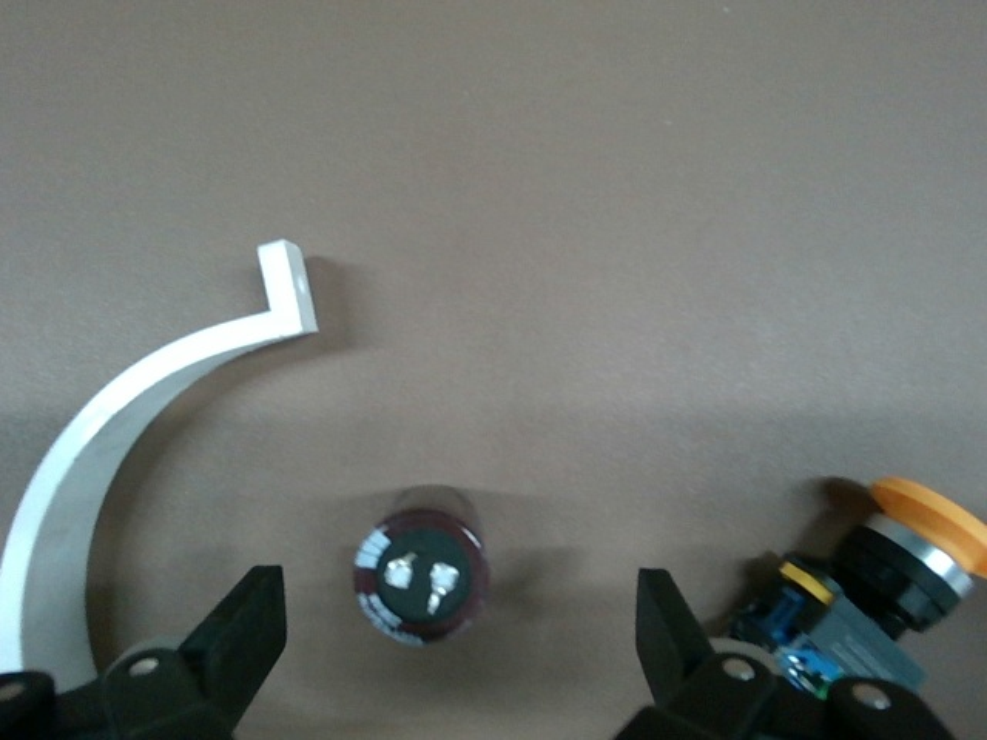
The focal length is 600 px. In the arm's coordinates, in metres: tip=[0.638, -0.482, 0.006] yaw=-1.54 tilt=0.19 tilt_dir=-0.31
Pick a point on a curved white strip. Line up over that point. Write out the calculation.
Curved white strip: at (47, 554)
Spot straight below the gripper: (460, 602)
Gap right in the image ≈ -0.105 m
Gap up in the image ≈ 0.017 m
Image right, in the arm's axes = (cos(yaw), sin(yaw)) = (cos(-1.54), sin(-1.54)) = (0.031, -1.000)
Image up, in the arm's axes = (-sin(yaw), cos(yaw)) = (1.000, 0.031)
Move = gap right × image right + gap up × image up = -0.105 × (0.031, -1.000) + 0.017 × (1.000, 0.031) = (0.014, 0.106) m
Goal = tip + move = (0.638, -0.482) + (0.014, 0.106) = (0.652, -0.376) m
Distance to move = √(0.014² + 0.106²) = 0.107 m
Lined up already (within 0.02 m)? 0.107 ≥ 0.02, so no
